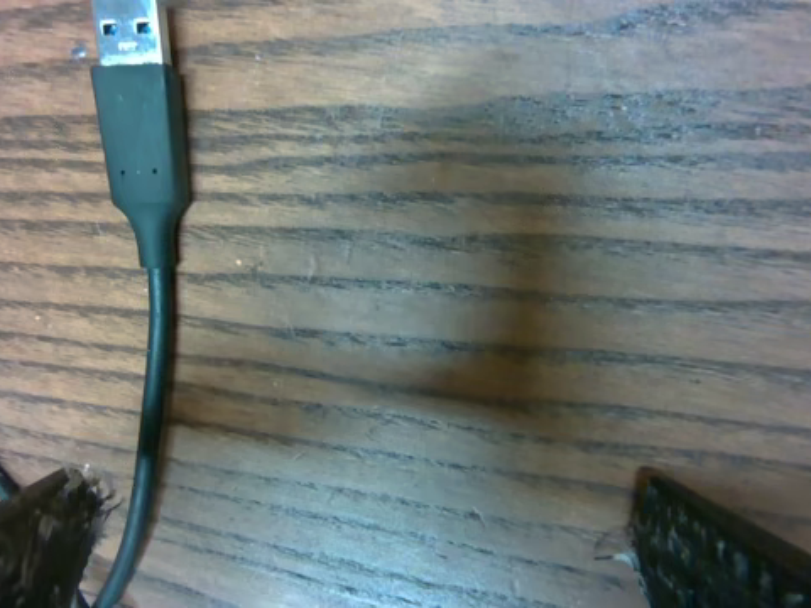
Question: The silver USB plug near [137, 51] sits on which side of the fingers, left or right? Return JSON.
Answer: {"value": "left"}

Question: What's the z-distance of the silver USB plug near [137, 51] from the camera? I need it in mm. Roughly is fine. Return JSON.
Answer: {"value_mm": 96}

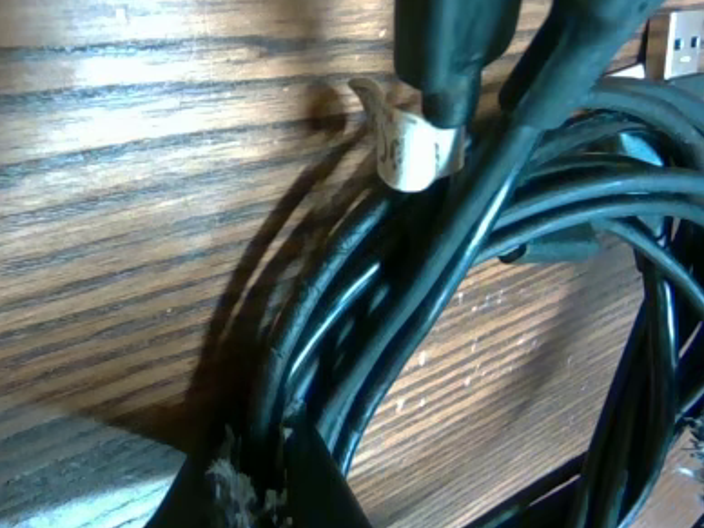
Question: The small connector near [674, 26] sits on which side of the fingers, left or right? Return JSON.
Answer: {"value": "right"}

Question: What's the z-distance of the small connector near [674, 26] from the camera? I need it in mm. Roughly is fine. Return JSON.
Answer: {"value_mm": 120}

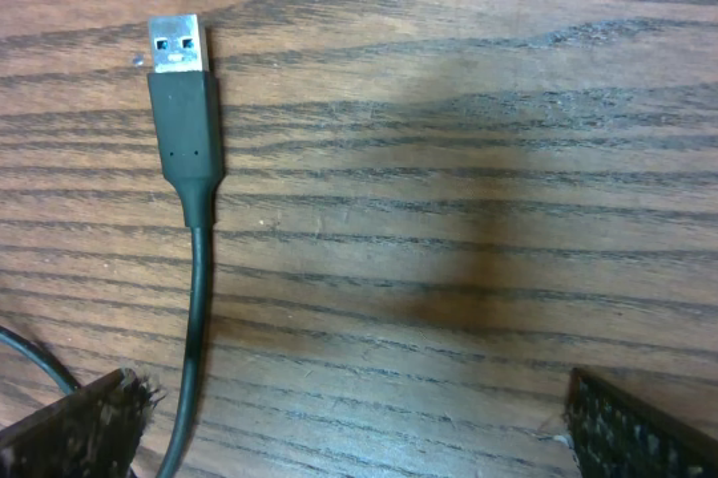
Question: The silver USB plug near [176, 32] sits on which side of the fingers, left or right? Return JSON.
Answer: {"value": "left"}

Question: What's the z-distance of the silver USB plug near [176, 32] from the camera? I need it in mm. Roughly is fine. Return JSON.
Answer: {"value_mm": 98}

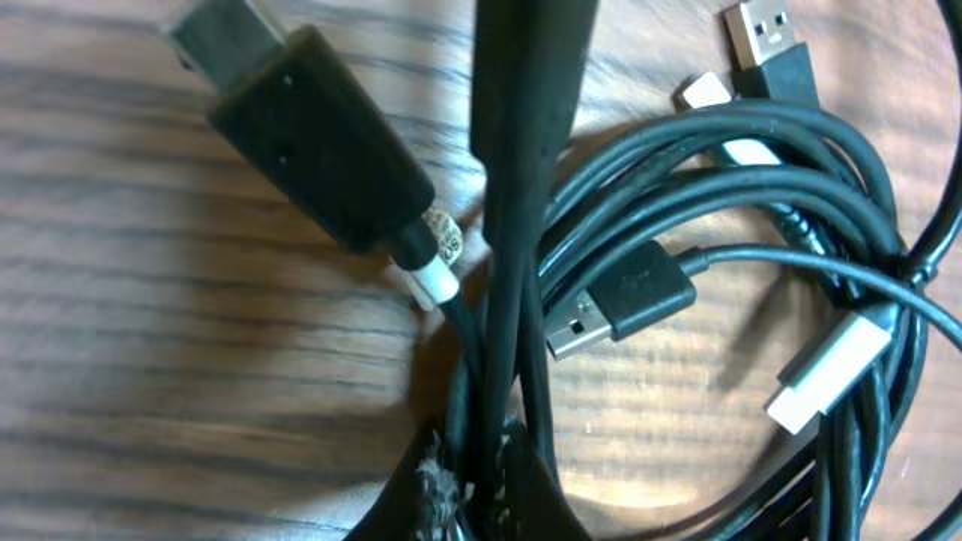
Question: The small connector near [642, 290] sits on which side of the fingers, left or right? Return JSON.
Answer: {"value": "right"}

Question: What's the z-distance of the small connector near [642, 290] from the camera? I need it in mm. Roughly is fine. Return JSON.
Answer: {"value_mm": 99}

